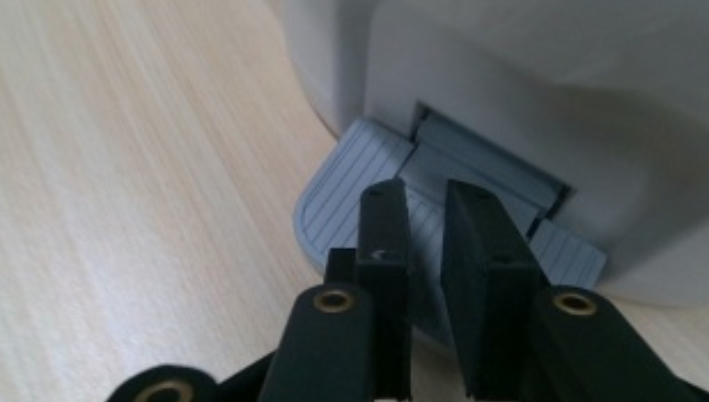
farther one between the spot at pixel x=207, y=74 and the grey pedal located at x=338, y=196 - the spot at pixel x=207, y=74
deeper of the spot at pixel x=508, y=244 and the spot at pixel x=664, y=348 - the spot at pixel x=664, y=348
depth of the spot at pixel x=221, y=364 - 115 millimetres
